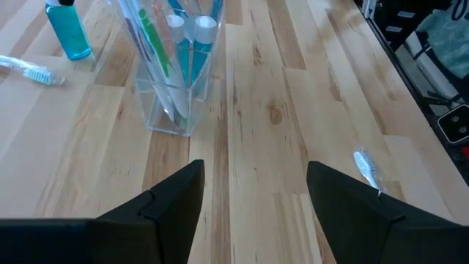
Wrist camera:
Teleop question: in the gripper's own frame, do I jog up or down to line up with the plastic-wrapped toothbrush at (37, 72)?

Up.

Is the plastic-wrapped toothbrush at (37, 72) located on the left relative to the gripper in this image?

Yes.

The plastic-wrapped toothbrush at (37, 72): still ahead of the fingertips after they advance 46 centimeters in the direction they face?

No.

